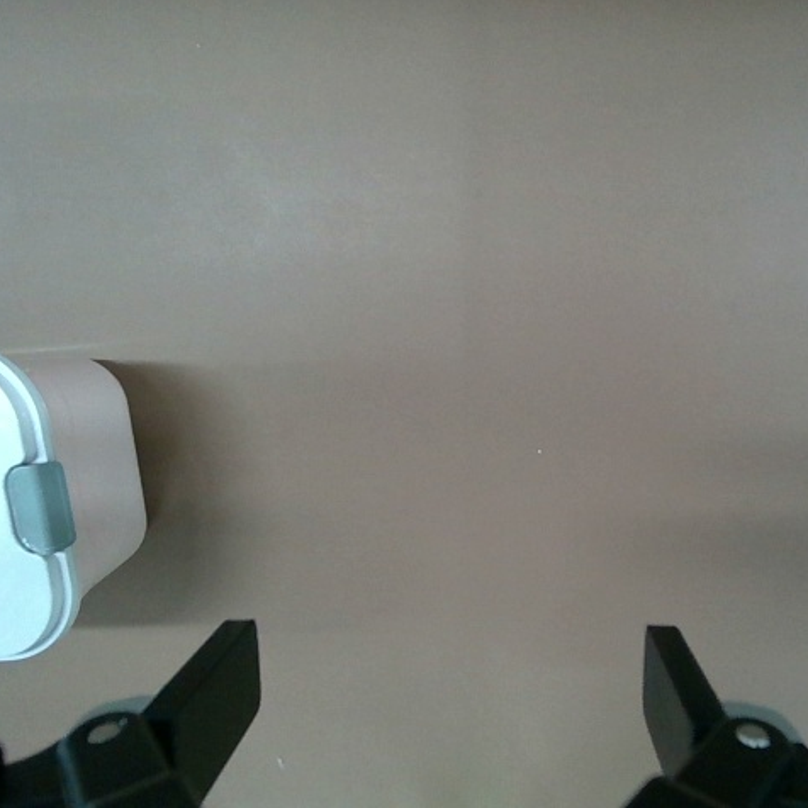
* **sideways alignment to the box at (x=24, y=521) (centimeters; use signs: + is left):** 32
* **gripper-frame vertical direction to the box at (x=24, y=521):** down
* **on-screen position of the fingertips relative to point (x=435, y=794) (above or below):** above
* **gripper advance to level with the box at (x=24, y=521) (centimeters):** 29
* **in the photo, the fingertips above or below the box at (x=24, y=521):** below
